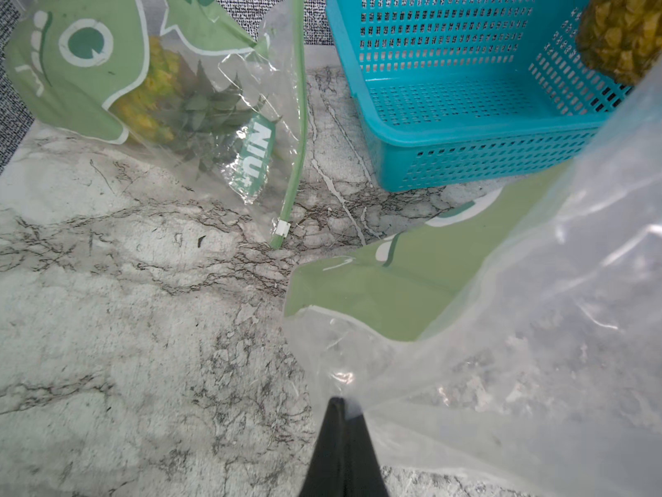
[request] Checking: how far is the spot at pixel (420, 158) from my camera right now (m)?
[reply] ~0.261 meters.
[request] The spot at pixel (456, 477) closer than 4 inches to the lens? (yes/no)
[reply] No.
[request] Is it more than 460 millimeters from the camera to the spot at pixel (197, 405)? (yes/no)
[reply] No.
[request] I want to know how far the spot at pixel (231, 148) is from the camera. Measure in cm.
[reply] ~25.2 centimeters.
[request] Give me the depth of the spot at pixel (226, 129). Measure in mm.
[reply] ~250 millimeters.
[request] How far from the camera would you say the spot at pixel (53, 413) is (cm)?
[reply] ~21.6 centimeters.
